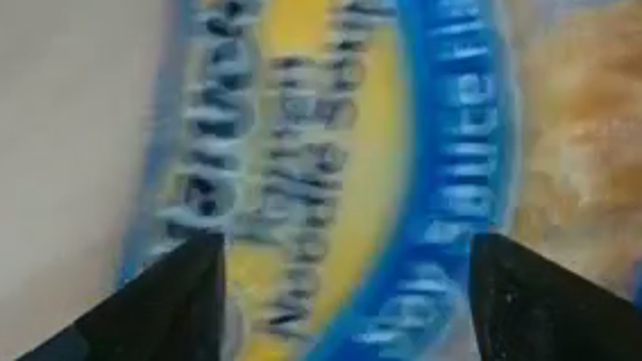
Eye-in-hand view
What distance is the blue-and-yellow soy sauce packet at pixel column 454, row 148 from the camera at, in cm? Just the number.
14.1
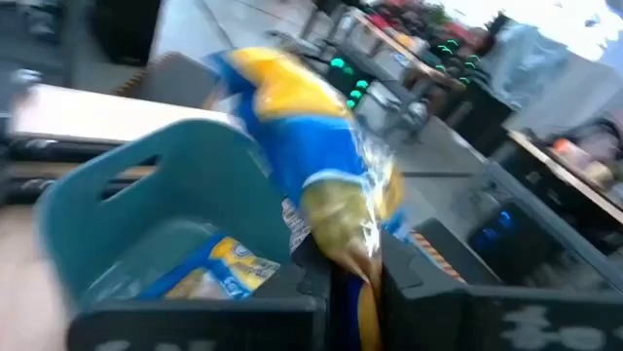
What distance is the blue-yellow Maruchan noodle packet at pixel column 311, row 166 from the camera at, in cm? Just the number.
8.7
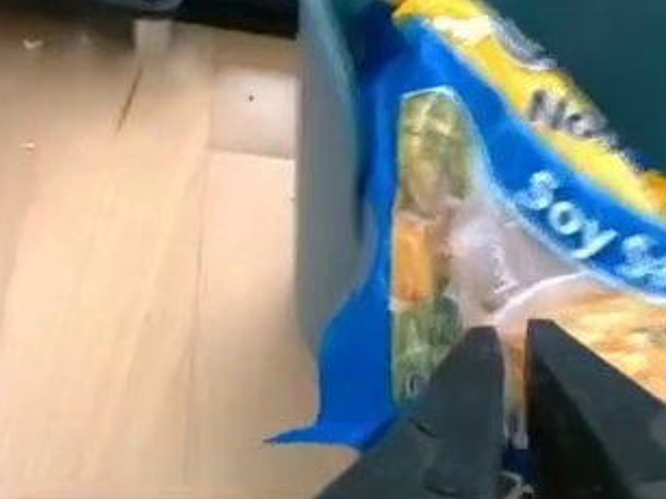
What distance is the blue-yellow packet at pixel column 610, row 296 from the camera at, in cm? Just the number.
12.0
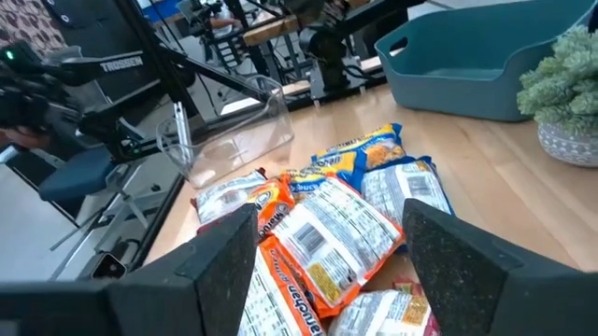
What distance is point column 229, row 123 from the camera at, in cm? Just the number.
77.0
